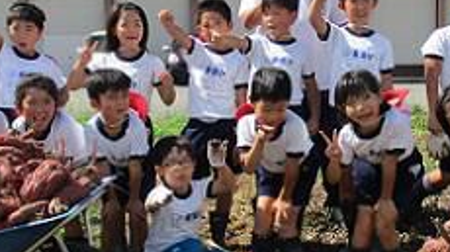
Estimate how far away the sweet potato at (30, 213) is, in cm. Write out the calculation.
Edges: (7, 218), (48, 207)
Physical size ≈ 18.9 cm
Size in pixels = √((48 − 7)² + (218 − 207)²) = 42 px
Focal length ≈ 820 px
Depth = focal length × physical size ÷ size in pixels = 820 × 18.9 ÷ 42 = 369.0 cm
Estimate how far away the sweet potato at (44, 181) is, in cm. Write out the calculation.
Edges: (22, 202), (65, 164)
Physical size ≈ 26.3 cm
Size in pixels = √((65 − 22)² + (202 − 164)²) = 57 px
Depth = focal length × physical size ÷ size in pixels = 820 × 26.3 ÷ 57 = 378.4 cm
